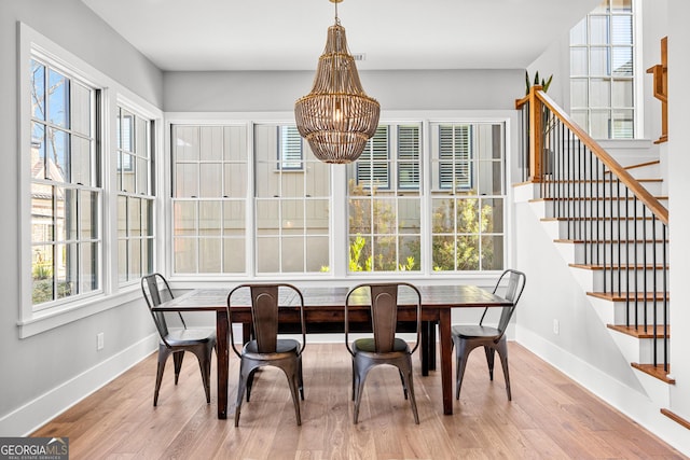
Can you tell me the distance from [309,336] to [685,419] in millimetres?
3487

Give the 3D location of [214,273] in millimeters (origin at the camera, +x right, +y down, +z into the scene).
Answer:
(-1469, 484, 5336)

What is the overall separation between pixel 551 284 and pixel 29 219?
13.6 feet

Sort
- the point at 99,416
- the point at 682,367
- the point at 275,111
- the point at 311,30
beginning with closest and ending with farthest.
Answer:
the point at 682,367 < the point at 99,416 < the point at 311,30 < the point at 275,111

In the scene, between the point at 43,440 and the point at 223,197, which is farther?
the point at 223,197

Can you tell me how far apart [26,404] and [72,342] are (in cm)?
59

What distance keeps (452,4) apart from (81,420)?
4.00 m

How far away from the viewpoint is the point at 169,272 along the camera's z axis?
5.27 meters

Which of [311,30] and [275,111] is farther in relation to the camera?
[275,111]

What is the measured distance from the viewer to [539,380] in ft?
12.6

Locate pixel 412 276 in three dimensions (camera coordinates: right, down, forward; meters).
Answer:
(0.75, 0.51, 5.28)

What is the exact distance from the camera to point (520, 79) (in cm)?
528

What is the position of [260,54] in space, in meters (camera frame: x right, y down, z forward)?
(-0.84, -1.75, 4.74)

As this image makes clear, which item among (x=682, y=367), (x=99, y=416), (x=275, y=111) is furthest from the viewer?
(x=275, y=111)

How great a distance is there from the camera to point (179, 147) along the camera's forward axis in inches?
209

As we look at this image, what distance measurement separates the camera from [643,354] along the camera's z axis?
300 centimetres

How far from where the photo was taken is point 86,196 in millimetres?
3781

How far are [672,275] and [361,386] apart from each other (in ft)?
6.26

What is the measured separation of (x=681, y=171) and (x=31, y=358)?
13.1ft

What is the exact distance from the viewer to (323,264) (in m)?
5.37

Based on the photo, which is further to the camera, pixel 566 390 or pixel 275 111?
pixel 275 111

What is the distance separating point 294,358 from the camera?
3021 mm

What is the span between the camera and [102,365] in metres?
3.84
